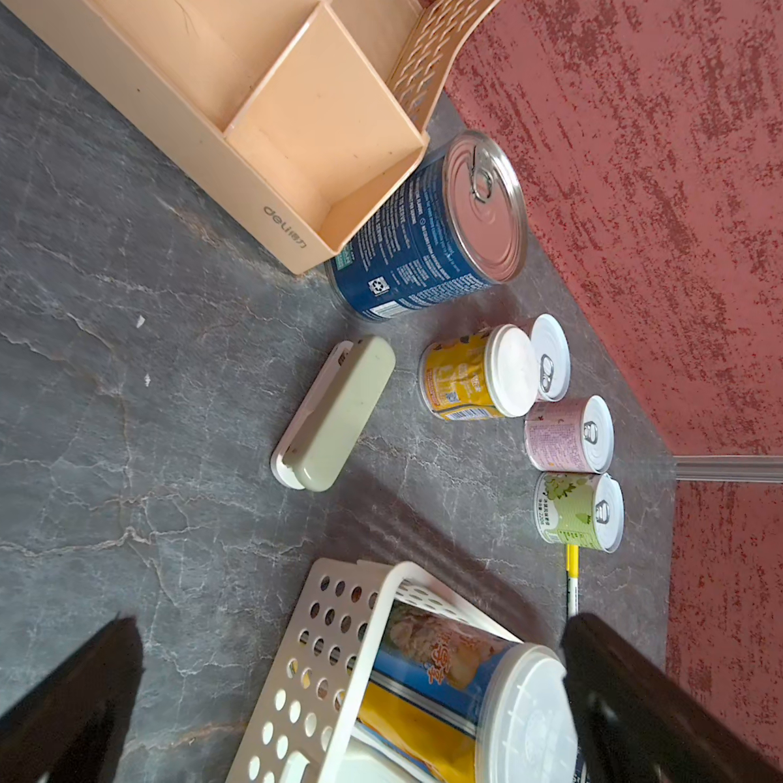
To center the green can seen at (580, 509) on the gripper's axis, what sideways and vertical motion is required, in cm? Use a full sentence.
The alignment correction needed for the green can seen at (580, 509) in the gripper's own frame is 23.0 centimeters right and 21.4 centimeters down.
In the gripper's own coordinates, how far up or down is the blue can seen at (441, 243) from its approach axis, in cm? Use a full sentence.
The gripper's vertical error to the blue can seen at (441, 243), expressed in its own frame, is 4.4 centimeters up.
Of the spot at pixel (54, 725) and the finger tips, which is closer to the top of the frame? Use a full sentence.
The finger tips are nearer the top of the frame than the spot at pixel (54, 725).
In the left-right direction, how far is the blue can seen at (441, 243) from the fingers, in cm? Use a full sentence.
In the left-right direction, the blue can seen at (441, 243) is displaced from the claw by 5.1 centimeters right.
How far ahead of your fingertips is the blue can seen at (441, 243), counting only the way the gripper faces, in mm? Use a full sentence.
In the pointing direction, the distance still to close between the jaws and the blue can seen at (441, 243) is 194 millimeters.
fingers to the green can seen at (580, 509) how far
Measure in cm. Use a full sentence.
From the fingertips, the distance to the green can seen at (580, 509) comes to 42.1 centimeters.
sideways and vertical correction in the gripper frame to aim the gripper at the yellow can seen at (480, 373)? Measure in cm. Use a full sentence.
To line the gripper up with the yellow can seen at (480, 373) in its own frame, it should move 9.6 centimeters right and 5.0 centimeters down.
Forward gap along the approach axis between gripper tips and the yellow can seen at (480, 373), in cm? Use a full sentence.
The fingertips would come level with the yellow can seen at (480, 373) after a forward move of 23.4 centimeters.
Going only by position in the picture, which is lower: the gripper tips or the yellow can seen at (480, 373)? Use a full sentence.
The gripper tips are lower in the picture.
